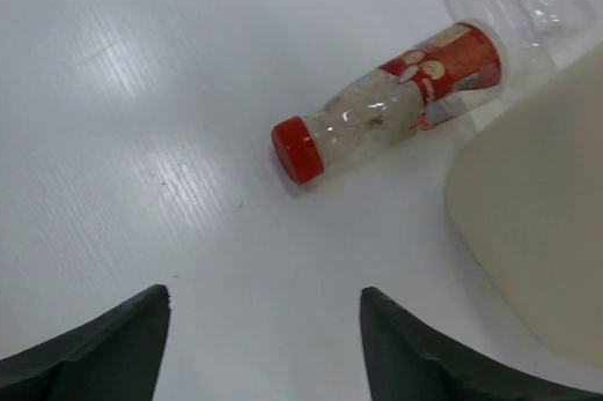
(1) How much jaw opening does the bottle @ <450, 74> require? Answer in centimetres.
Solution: 4.8
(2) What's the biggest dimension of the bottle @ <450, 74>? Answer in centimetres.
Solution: 15.0
